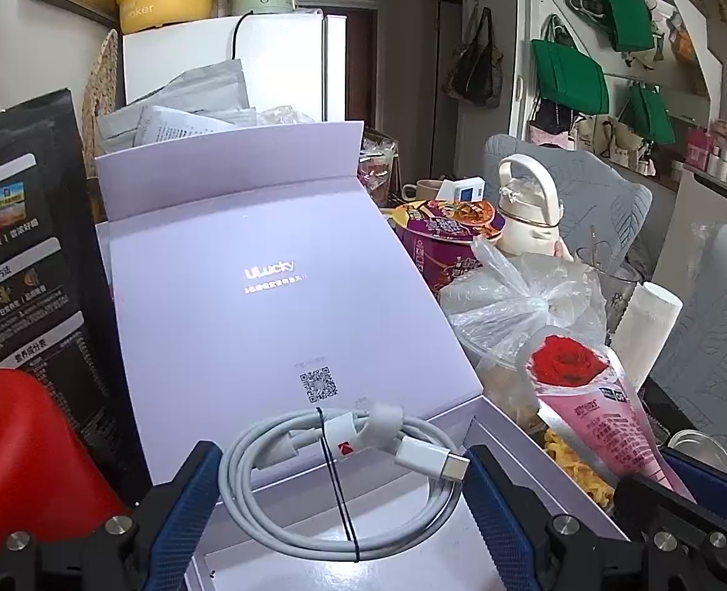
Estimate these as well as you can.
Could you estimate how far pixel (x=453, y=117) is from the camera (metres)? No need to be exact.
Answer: 2.6 meters
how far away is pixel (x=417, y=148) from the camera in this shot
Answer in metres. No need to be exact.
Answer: 3.1 meters
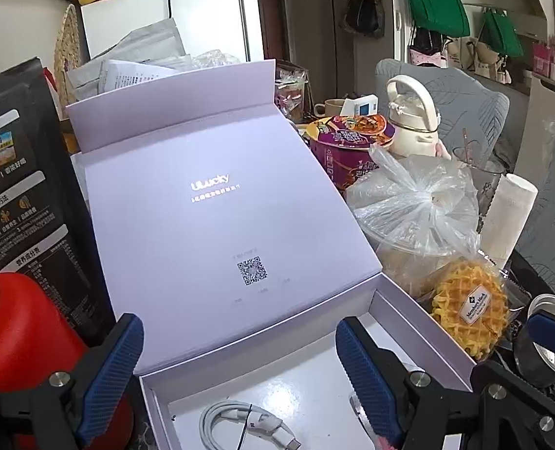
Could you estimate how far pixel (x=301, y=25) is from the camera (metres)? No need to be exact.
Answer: 2.8 meters
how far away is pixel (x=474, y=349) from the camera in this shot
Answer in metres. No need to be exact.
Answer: 0.2 meters
